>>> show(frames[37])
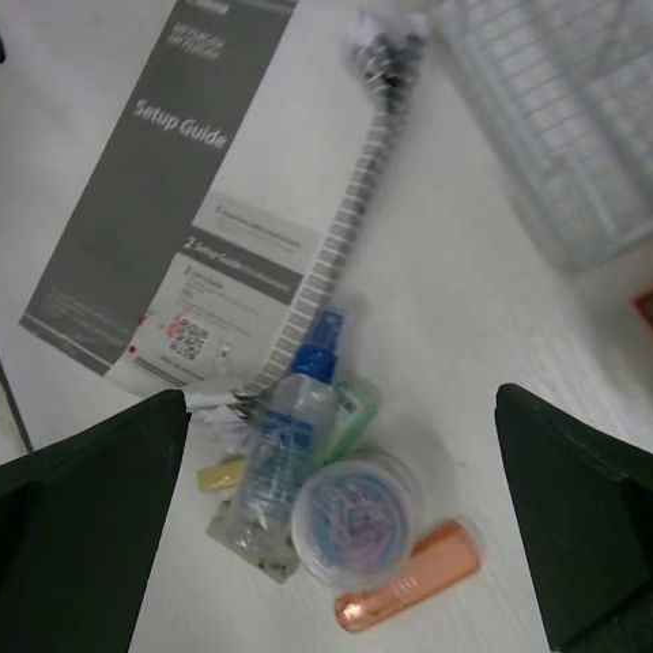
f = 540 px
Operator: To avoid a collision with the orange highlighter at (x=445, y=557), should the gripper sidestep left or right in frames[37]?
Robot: left
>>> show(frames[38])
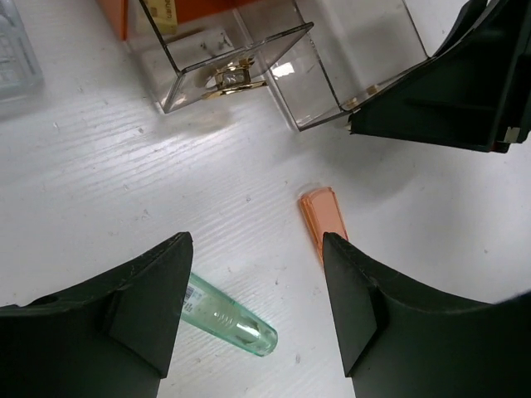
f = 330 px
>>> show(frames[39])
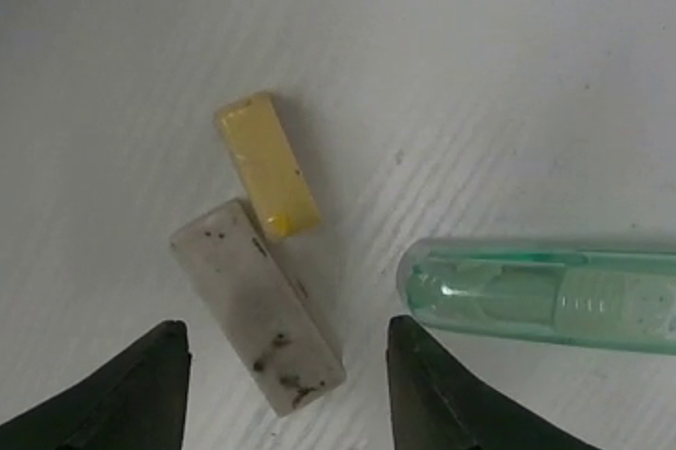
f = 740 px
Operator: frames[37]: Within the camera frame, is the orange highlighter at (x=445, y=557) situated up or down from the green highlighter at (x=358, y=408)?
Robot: down
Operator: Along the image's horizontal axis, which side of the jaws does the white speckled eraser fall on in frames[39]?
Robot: left
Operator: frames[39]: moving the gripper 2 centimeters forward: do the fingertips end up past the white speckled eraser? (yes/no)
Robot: no
